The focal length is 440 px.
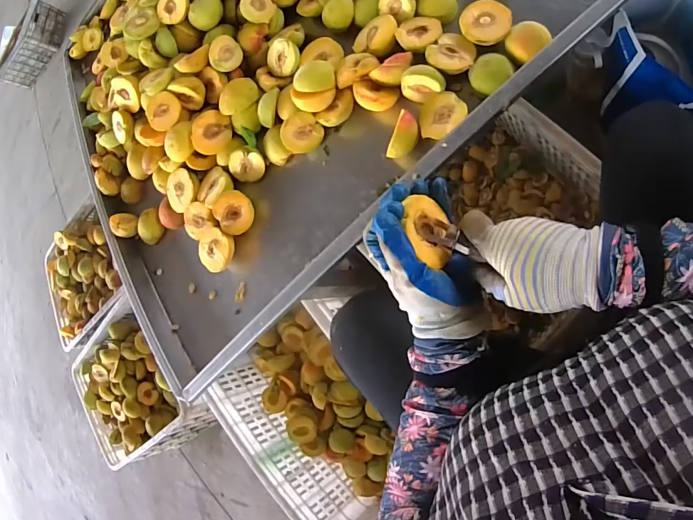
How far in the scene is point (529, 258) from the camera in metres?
0.327

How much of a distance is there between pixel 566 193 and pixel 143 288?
0.828m

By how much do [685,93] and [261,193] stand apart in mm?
705

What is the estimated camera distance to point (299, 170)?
64.3 cm

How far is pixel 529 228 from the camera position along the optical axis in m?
0.340

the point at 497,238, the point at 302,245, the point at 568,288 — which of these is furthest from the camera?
the point at 302,245

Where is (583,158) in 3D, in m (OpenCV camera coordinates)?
(0.354, -0.152, 0.581)

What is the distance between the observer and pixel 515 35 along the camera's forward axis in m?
0.461

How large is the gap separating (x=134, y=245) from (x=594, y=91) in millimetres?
980

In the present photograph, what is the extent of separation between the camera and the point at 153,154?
0.753 m

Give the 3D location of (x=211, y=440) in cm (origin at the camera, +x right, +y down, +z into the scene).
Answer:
(-44.0, 57.2, 127.1)

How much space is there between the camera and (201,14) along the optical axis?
0.630m

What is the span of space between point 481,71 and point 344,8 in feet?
0.802

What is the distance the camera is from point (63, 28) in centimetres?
219.0

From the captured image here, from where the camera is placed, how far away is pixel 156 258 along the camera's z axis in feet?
2.602

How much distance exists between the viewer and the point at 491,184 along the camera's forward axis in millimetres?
873

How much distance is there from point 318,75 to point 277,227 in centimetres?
23.3

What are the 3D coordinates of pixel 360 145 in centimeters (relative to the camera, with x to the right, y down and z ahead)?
(1.8, -16.1, 60.8)

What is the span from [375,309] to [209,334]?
1.105 ft

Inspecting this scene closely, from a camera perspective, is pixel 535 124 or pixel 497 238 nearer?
pixel 497 238

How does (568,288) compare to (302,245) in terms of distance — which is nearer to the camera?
(568,288)

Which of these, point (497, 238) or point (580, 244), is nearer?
point (580, 244)

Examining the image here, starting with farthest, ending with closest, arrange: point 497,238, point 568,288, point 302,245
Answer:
point 302,245 > point 497,238 > point 568,288
